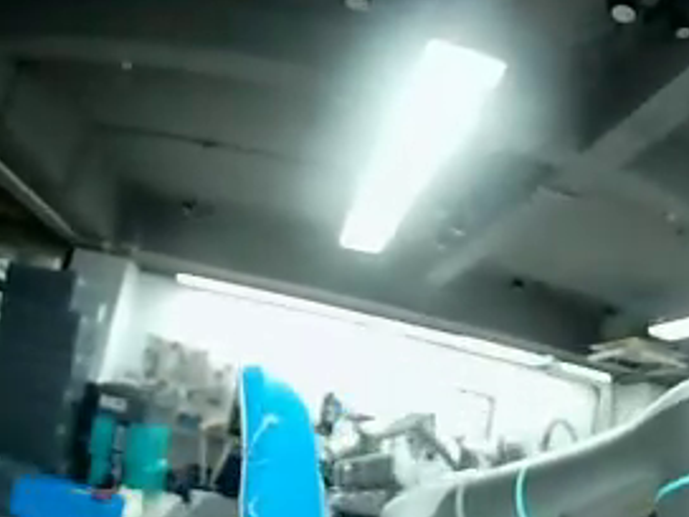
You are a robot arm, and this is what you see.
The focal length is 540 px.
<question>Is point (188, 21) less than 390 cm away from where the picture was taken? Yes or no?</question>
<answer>Yes</answer>
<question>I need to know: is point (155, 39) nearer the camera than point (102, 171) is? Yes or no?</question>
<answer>Yes</answer>
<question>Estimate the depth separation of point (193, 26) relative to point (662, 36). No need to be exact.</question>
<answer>Depth difference is 72 cm.</answer>
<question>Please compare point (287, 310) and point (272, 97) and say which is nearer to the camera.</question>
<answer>Pretty sure it's point (272, 97).</answer>
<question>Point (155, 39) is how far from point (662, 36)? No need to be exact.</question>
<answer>Somewhere around 236 cm.</answer>
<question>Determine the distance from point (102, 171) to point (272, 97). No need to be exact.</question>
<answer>Close to 201 cm.</answer>
